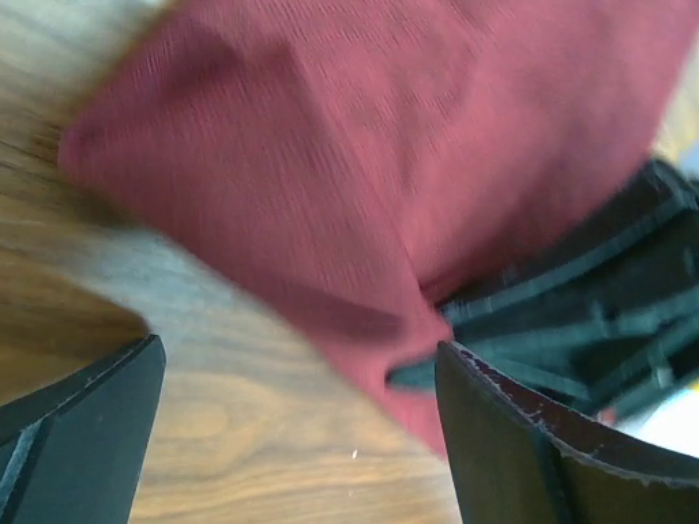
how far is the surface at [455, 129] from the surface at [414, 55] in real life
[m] 0.036 metres
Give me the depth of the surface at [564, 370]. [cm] 21.2 centimetres
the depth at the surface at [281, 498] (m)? 0.231 metres
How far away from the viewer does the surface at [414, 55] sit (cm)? 16.0 centimetres
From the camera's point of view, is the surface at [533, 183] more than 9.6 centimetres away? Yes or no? Yes
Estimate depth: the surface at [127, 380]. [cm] 11.7 centimetres
